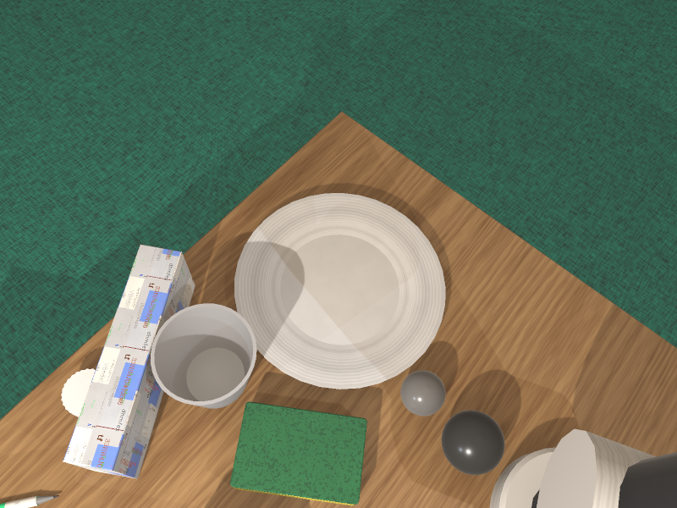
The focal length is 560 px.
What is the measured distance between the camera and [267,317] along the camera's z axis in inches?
22.66

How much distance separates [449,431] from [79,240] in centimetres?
108.7

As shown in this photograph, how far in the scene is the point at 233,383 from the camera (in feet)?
1.805

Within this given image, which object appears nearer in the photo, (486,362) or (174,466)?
(174,466)

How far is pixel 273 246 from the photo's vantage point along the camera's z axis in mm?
611

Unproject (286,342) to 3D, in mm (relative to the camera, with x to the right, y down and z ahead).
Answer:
(-52, 88, 565)

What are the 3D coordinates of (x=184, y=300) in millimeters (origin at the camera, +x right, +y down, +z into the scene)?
(-153, 46, 564)

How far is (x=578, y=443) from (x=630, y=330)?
25.2cm

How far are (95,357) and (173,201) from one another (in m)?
0.870

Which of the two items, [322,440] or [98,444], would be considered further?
[322,440]

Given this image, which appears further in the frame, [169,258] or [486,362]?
[486,362]

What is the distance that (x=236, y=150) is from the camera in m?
1.459

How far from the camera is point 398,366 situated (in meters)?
0.559

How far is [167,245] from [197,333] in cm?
84.5

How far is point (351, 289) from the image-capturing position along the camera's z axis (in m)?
0.603

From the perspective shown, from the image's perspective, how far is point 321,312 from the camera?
0.589 meters

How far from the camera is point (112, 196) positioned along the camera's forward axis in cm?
137.3
